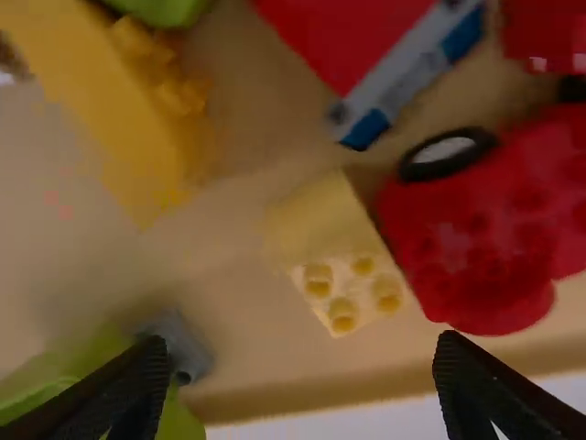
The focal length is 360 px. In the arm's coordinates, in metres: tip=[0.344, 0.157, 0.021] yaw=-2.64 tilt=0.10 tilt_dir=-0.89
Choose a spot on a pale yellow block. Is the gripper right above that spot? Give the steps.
Pale yellow block: pixel (343, 266)
Going straight down, the gripper lands at: (303, 297)
Error right in the picture: about 0.013 m
Error up in the picture: about 0.011 m
Picture right, in the arm's axes = (cos(yaw), sin(yaw)) = (cos(-2.64), sin(-2.64)) = (-0.877, -0.481)
Picture up, in the arm's axes = (-sin(yaw), cos(yaw)) = (0.481, -0.877)
Move = error right * picture right + error up * picture up = 0.013 * (-0.877, -0.481) + 0.011 * (0.481, -0.877) = (-0.006, -0.016) m
Target = tip + move = (0.344, 0.157) + (-0.006, -0.016) = (0.338, 0.141) m
Distance to move = sqrt((-0.006)^2 + (-0.016)^2) = 0.017 m
Lined up (within 0.02 m)? 0.017 < 0.02, so yes
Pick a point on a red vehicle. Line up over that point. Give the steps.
Red vehicle: pixel (485, 230)
Going straight down, the gripper lands at: (303, 297)
Error right in the picture: about 0.052 m
Error up in the picture: about 0.028 m
Picture right, in the arm's axes = (cos(yaw), sin(yaw)) = (cos(-2.64), sin(-2.64)) = (-0.877, -0.481)
Picture up, in the arm's axes = (-sin(yaw), cos(yaw)) = (0.481, -0.877)
Move = error right * picture right + error up * picture up = 0.052 * (-0.877, -0.481) + 0.028 * (0.481, -0.877) = (-0.032, -0.050) m
Target = tip + move = (0.344, 0.157) + (-0.032, -0.050) = (0.312, 0.107) m
Distance to move = sqrt((-0.032)^2 + (-0.050)^2) = 0.059 m
Lined up before the move (within 0.02 m)? 0.059 >= 0.02, so no
